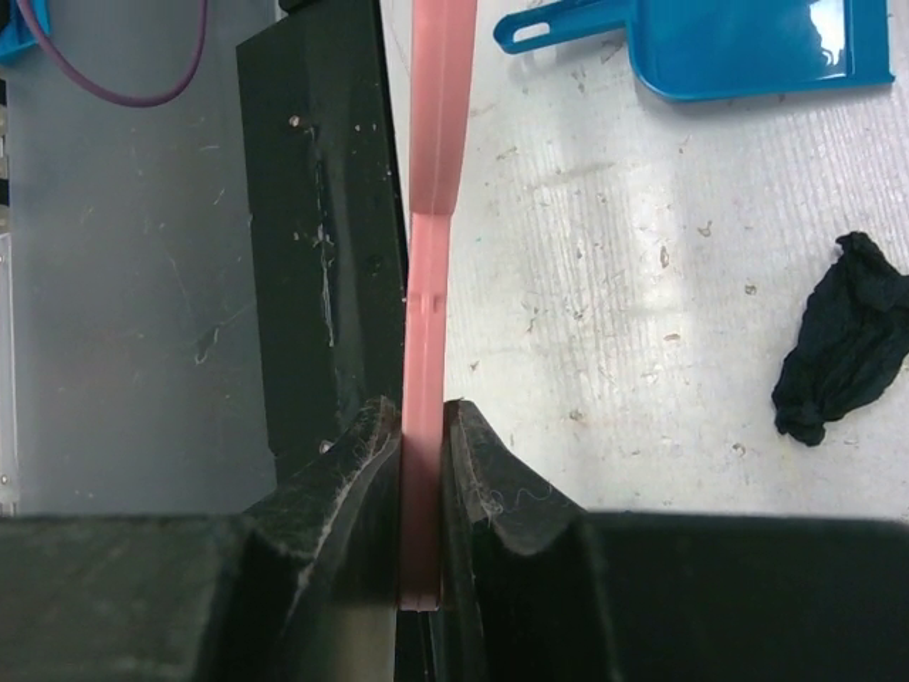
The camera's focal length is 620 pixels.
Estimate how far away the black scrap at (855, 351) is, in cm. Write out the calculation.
True size ≈ 8.2 cm
Endpoints: (809, 444), (896, 270)
Size in pixels = √((896 - 809)² + (444 - 270)²) = 195 px
Depth = focal length × true size / size in pixels = 620 × 8.2 / 195 = 26.1 cm
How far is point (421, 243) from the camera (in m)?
0.125
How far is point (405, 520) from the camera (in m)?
0.115
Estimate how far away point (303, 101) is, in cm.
46.2
